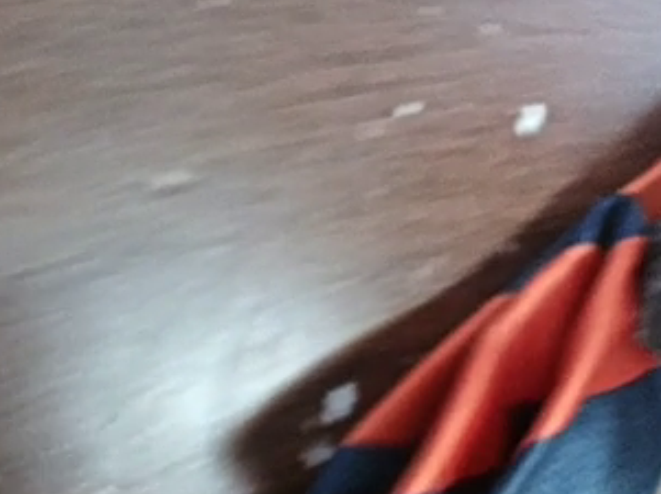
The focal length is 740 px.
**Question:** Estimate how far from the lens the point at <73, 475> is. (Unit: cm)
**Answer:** Approx. 7.3 cm

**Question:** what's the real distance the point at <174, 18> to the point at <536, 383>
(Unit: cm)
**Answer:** Approx. 6.5 cm

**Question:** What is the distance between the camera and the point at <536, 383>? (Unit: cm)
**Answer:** Approx. 9.6 cm

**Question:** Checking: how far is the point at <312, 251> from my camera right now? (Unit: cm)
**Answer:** Approx. 8.8 cm

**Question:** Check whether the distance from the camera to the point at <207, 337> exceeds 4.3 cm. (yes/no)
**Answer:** Yes

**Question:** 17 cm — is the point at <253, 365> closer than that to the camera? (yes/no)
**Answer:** Yes

